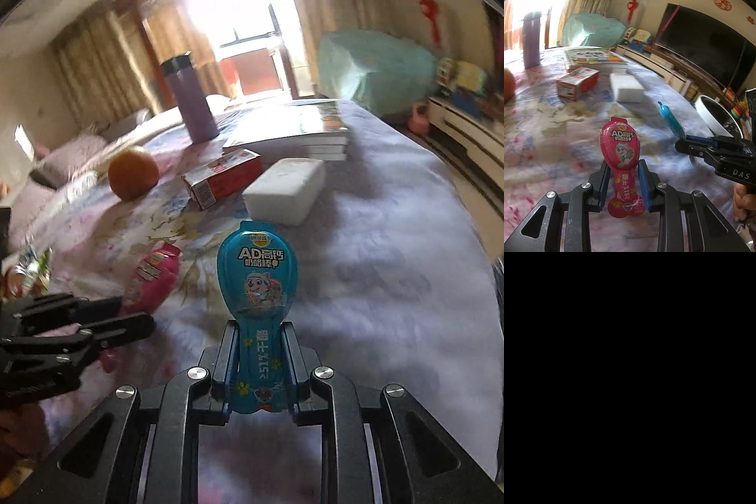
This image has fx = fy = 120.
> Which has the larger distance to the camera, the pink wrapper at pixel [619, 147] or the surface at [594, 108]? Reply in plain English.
That's the surface at [594, 108].
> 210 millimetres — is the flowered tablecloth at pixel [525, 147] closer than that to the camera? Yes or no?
Yes.
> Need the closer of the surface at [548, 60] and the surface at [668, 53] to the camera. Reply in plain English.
Closer: the surface at [548, 60]
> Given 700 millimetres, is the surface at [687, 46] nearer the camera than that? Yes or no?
No.
